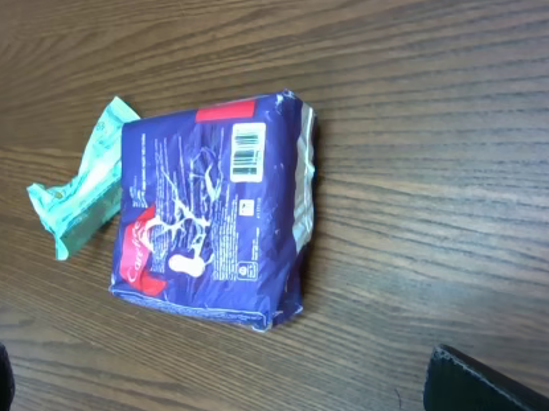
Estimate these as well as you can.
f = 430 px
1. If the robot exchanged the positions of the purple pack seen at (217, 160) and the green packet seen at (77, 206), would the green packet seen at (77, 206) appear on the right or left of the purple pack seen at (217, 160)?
right
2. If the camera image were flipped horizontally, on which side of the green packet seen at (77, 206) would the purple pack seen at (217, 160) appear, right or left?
left
